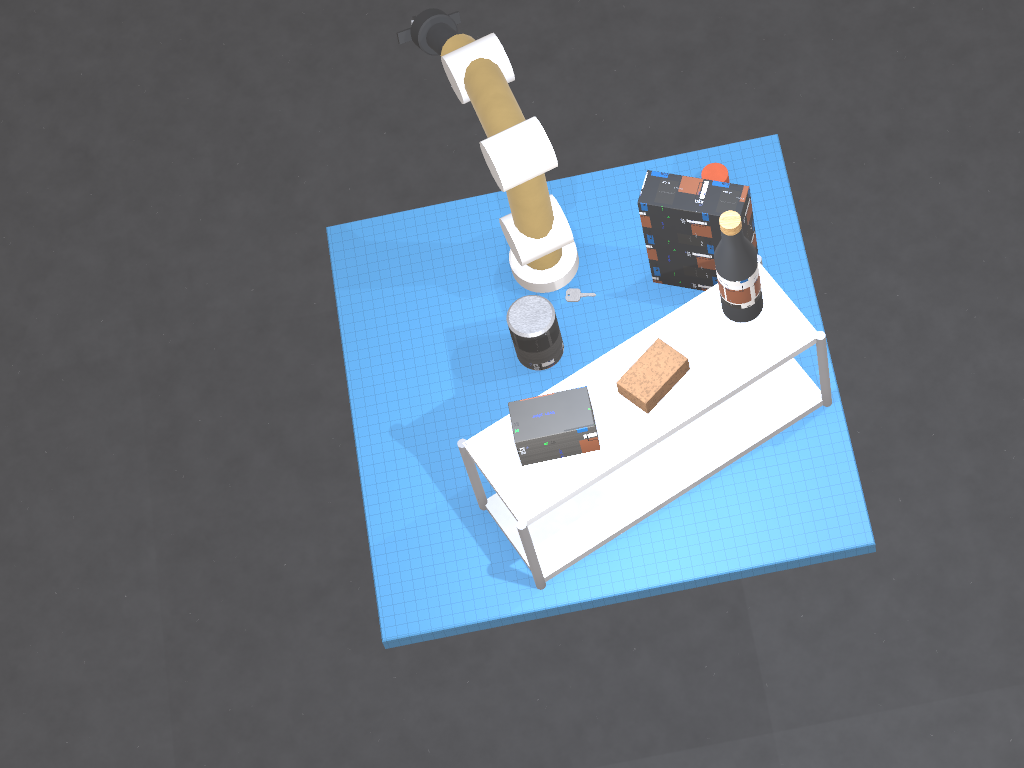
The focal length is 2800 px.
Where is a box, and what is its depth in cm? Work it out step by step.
Location: (554, 426)
Endpoints: (513, 434), (593, 417)
Apparent size = sqrt((593 - 513)^2 + (434 - 417)^2) = 82 px
True size ≈ 11.5 cm
Depth = focal length * true size / apparent size = 2800 * 11.5 / 82 = 392.7 cm
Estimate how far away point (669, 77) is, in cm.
532.4
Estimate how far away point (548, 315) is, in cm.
419.3
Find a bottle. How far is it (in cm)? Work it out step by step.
Location: (737, 271)
Endpoints: (716, 269), (757, 263)
Apparent size = sqrt((757 - 716)^2 + (269 - 263)^2) = 41 px
True size ≈ 5.7 cm
Depth = focal length * true size / apparent size = 2800 * 5.7 / 41 = 389.3 cm
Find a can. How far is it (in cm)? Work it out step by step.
Location: (535, 332)
Endpoints: (512, 338), (558, 326)
Apparent size = sqrt((558 - 512)^2 + (338 - 326)^2) = 48 px
True size ≈ 7.2 cm
Depth = focal length * true size / apparent size = 2800 * 7.2 / 48 = 420.0 cm
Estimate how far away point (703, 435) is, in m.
4.165
